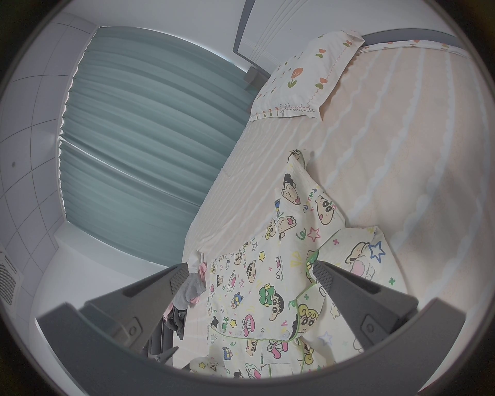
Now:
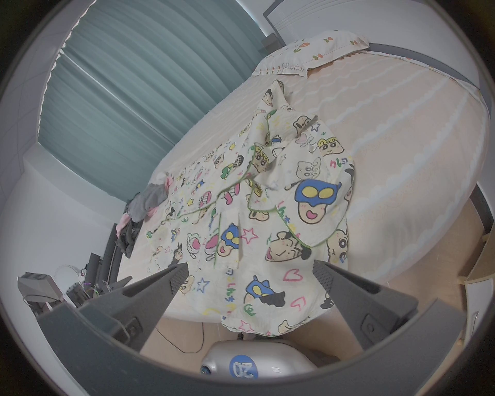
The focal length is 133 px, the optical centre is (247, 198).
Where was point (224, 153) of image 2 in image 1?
[254, 262]
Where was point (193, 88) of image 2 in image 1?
[198, 148]
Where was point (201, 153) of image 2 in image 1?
[228, 244]
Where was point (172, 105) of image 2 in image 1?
[184, 170]
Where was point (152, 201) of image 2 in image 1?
[191, 293]
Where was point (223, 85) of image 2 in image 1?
[226, 136]
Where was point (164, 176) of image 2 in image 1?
[197, 261]
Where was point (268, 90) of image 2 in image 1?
[287, 178]
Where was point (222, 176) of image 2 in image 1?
[261, 301]
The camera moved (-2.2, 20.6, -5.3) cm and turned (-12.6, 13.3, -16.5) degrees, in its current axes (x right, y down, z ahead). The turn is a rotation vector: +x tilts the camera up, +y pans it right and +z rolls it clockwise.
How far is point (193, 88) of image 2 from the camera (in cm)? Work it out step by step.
Same point in image 1: (198, 148)
Lens distortion: too large to triangulate
Depth by eye ≈ 111.7 cm
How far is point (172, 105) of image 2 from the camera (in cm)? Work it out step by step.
Same point in image 1: (184, 170)
Lens distortion: too large to triangulate
Depth by eye ≈ 118.6 cm
